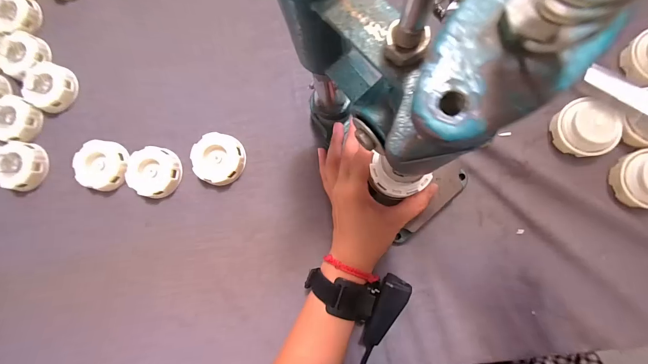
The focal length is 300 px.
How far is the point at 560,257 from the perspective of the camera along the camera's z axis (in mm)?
333

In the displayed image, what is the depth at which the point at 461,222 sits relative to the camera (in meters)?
0.349

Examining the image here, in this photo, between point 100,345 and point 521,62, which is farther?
point 100,345

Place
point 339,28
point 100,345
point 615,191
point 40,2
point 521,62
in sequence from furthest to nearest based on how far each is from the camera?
point 40,2 → point 100,345 → point 615,191 → point 339,28 → point 521,62

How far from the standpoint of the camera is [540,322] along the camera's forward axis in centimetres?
32.9

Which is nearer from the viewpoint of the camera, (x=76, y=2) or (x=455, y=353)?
(x=455, y=353)

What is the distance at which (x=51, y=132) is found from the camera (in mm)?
402

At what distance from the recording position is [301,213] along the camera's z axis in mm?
378

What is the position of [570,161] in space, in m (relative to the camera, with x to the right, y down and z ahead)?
(0.280, -0.023, 0.340)

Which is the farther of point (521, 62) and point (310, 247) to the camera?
point (310, 247)

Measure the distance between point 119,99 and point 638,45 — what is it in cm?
63.7

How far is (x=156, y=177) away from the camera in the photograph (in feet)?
1.232

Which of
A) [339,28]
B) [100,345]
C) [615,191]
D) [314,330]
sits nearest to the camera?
[339,28]

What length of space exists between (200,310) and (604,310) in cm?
45.2

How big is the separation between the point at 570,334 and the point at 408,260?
0.618 feet

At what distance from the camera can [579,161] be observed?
33.8cm

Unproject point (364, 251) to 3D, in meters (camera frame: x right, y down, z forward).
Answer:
(0.040, 0.069, 0.297)

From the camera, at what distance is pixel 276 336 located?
34.5 cm

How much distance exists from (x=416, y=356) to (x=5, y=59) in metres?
0.646

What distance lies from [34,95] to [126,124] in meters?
0.120

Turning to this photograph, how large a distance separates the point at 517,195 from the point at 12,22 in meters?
0.695

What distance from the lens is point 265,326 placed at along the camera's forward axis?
350mm

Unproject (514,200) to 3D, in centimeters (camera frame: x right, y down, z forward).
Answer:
(21.7, 2.2, 34.1)
